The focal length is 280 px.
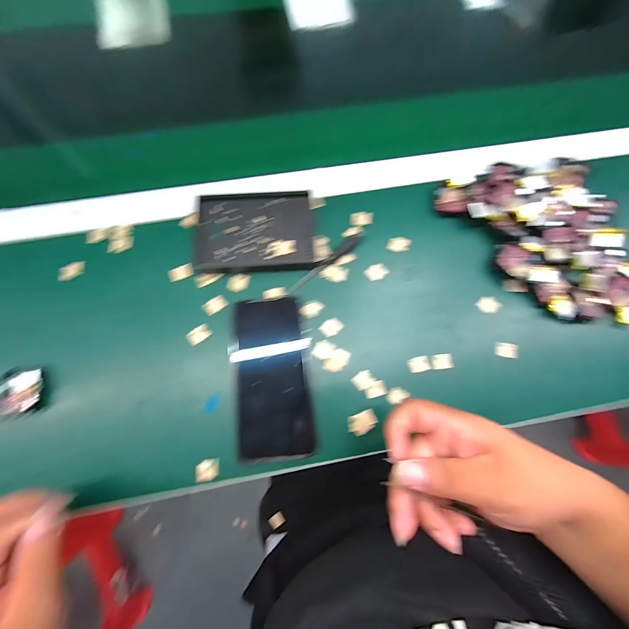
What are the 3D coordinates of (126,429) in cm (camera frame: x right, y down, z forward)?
(-23.0, 14.0, 34.5)

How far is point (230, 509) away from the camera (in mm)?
1014

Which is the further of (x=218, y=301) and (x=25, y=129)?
(x=25, y=129)

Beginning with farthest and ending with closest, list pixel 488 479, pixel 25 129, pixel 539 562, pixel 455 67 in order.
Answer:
pixel 455 67, pixel 25 129, pixel 539 562, pixel 488 479

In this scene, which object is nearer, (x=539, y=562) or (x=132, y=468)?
(x=539, y=562)

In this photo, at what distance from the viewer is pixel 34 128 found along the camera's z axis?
0.69m

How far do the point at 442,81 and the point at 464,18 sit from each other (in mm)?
168

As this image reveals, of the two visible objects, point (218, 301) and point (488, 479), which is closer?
point (488, 479)

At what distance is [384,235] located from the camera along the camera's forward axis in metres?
0.34

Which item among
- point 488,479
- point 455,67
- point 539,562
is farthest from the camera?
point 455,67

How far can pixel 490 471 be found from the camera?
0.623 feet

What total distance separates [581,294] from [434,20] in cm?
114.5

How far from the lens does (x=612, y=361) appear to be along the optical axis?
1.107ft

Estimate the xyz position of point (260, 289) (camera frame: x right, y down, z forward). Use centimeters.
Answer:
(-6.1, -2.8, 32.1)

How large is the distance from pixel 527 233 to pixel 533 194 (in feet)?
0.16

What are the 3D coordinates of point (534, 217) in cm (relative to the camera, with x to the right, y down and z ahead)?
(25.5, -11.3, 32.8)

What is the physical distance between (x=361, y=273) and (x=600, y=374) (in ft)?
1.04

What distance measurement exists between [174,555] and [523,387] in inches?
43.12

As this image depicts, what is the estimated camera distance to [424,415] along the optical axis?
8.56 inches

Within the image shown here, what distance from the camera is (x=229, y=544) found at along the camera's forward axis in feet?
3.19

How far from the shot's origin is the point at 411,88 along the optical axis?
3.602 ft

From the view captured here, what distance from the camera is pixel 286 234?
32.6 centimetres

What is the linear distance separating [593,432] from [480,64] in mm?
1281
